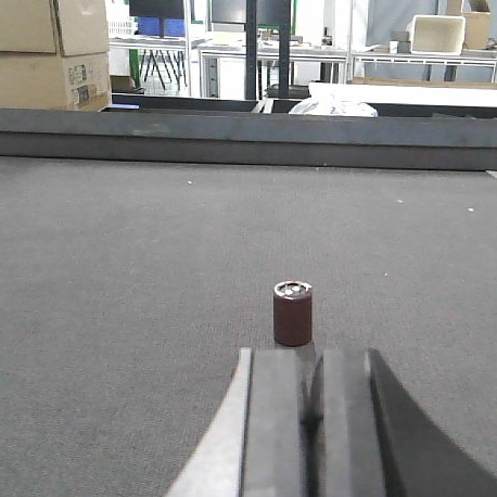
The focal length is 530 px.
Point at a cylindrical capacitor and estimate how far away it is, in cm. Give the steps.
Pixel: (293, 311)
Endpoints: (274, 314), (311, 314)
Apparent span = 311 - 274 = 37 px
Real span ≈ 2.9 cm
Depth = focal length * real span / apparent span = 530 * 2.9 / 37 = 41.5 cm
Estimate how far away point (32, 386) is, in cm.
36.1
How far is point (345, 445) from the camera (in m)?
0.08
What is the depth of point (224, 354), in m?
0.40
